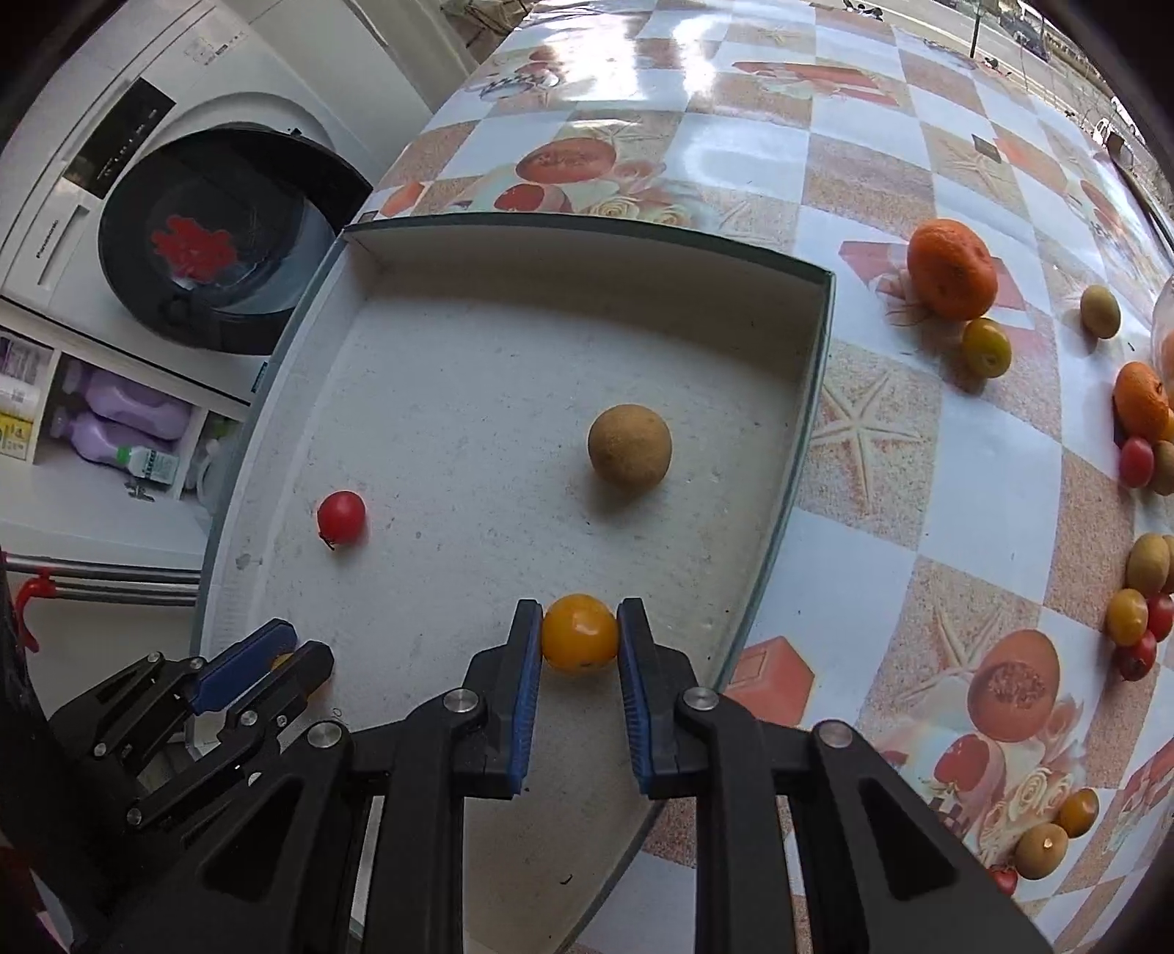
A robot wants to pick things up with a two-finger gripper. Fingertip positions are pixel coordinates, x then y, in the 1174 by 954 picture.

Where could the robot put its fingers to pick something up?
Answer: [[567, 492], [702, 423]]

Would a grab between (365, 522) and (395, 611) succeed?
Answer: No

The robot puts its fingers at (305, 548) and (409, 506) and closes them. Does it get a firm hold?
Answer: Yes

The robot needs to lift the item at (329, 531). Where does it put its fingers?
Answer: [[340, 579], [361, 467]]

